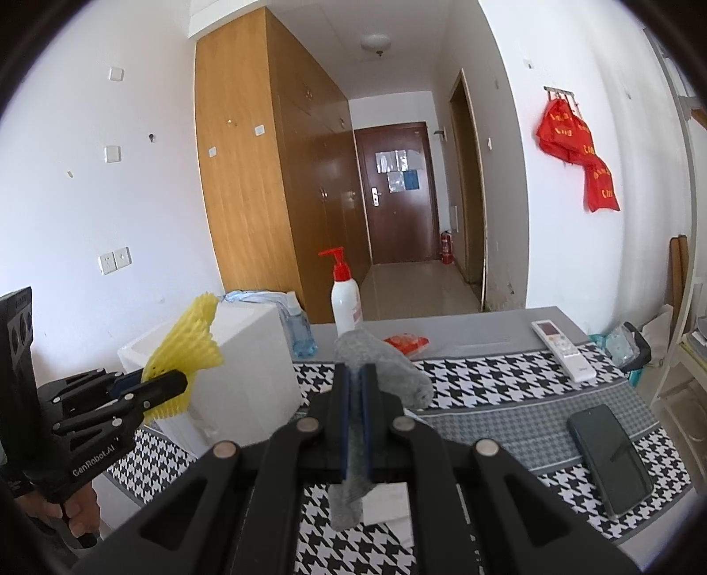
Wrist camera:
[request] Distance from camera: which is greater, point <426, 95> or point <188, 437>?
[reply] Point <426, 95>
[request] Distance from camera: which is greater, point <511, 416> or point <467, 158>?
[reply] Point <467, 158>
[request] Distance from camera: which is greater, point <161, 429> or point <546, 254>?
[reply] Point <546, 254>
[request] How far is point <289, 374> from where the picture was taken?
[reply] 14.0 in
[request] Report the point-to-point distance between point <467, 158> and point <426, 95>.
[reply] 64.3 in
[request] How far would I have to move to get from point <188, 437> to point <546, 254> in a straight line?
[reply] 59.9 in
